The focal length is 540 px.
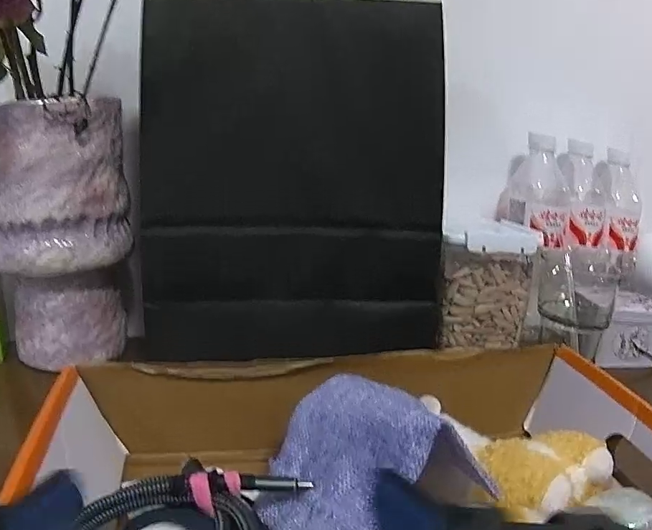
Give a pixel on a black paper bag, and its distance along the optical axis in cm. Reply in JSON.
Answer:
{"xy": [289, 180], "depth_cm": 43.5}

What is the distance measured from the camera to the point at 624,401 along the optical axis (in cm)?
28.6

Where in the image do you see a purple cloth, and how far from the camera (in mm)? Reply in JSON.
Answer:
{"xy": [346, 446], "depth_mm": 229}

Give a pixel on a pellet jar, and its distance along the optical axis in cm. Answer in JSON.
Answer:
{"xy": [483, 295], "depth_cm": 49.1}

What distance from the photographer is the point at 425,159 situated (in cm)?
44.1

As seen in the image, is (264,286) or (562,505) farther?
(264,286)

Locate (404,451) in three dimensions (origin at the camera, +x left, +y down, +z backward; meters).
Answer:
(-0.033, 0.072, -0.203)

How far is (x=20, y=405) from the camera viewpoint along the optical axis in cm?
36.8

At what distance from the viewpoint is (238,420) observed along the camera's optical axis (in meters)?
0.31

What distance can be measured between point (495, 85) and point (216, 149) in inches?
13.15

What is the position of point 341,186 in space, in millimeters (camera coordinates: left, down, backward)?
(-13, -65, -442)

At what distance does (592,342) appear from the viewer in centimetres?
49.6

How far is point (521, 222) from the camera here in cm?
55.2

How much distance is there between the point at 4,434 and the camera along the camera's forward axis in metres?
0.32

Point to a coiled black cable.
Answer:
[112,511]

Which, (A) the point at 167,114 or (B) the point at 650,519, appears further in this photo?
(A) the point at 167,114

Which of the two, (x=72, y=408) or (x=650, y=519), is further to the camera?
(x=72, y=408)

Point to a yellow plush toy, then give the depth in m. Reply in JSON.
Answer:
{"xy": [547, 467], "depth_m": 0.230}

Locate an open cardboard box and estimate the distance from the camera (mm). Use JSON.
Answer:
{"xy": [38, 439], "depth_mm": 203}

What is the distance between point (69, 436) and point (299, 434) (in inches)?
4.59

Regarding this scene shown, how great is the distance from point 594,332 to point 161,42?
47.0cm

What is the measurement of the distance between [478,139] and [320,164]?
0.756 feet

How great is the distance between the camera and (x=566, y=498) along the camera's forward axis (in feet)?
0.73
